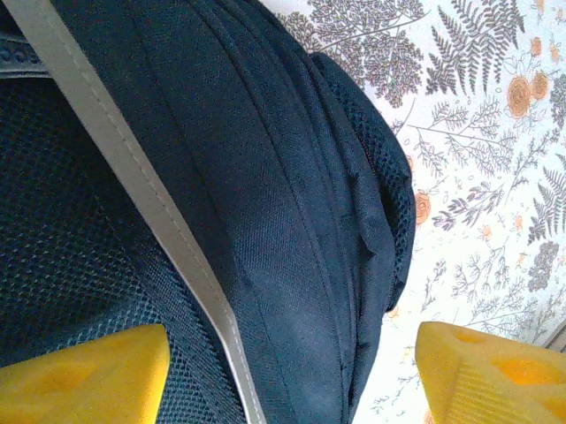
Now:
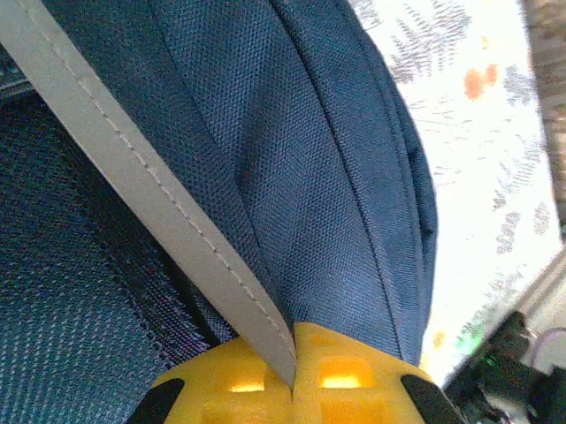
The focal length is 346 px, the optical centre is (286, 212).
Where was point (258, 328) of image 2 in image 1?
moved
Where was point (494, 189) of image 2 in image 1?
[531, 216]
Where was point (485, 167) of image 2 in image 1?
[524, 191]
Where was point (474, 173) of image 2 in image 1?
[511, 198]
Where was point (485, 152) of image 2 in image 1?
[524, 174]
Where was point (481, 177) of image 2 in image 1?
[519, 202]
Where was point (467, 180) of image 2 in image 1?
[503, 206]
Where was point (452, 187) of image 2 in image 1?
[487, 214]
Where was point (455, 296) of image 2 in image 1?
hidden
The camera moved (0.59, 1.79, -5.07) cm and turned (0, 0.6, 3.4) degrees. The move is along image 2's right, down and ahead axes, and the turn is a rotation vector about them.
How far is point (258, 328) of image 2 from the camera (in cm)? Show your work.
Match in image 1: it moved, so can't triangulate
Depth ≈ 7.0 cm
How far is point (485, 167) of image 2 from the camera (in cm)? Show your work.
Match in image 1: (524, 191)
Lens distortion: small
Corrected for the turn = (524, 191) rotated by (0, -0.6, -3.4) degrees = (517, 177)
Shift in x = 517 − 485 = 32 px
Pixels from centre = 517 − 286 = 231 px
Depth = (focal length × move right − pixels from centre × move ahead) ÷ shift = (346 × 0.59 − 231 × (-5.07)) ÷ 32 = (204.14 − (-1171.17)) ÷ 32 = 1375.31 ÷ 32 = 43.0 cm
